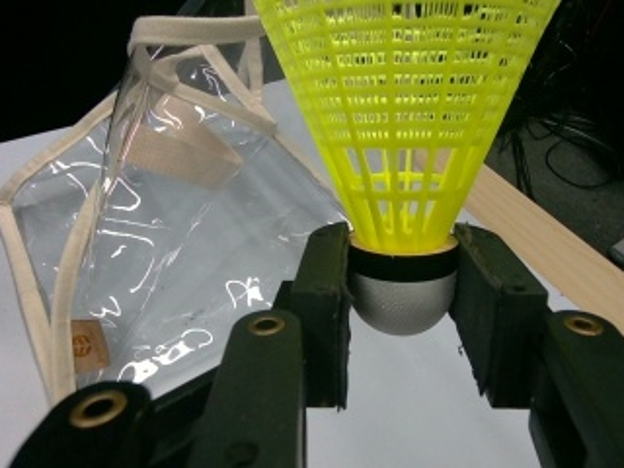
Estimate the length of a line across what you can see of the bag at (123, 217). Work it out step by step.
Physical span ~ 25.3 cm
Edge pixels: (12, 266), (293, 144)
Apparent span = sqrt((293 - 12)**2 + (266 - 144)**2) = 306 px
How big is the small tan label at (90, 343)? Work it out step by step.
Physical span ~ 2.9 cm
Edge pixels: (90, 320), (90, 369)
Apparent span = 369 - 320 = 49 px
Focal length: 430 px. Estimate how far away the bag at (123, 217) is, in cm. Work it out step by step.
Depth = focal length * physical span / apparent span = 430 * 25.3 / 306 = 35.6 cm
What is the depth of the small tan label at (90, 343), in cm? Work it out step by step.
Depth = focal length * physical span / apparent span = 430 * 2.9 / 49 = 25.4 cm
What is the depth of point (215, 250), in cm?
34.1
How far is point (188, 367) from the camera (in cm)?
27.5
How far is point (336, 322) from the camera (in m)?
0.073
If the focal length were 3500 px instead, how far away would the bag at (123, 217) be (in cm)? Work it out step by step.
Depth = focal length * physical span / apparent span = 3500 * 25.3 / 306 = 289.4 cm
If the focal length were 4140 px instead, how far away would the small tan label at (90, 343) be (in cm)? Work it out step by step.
Depth = focal length * physical span / apparent span = 4140 * 2.9 / 49 = 245.0 cm
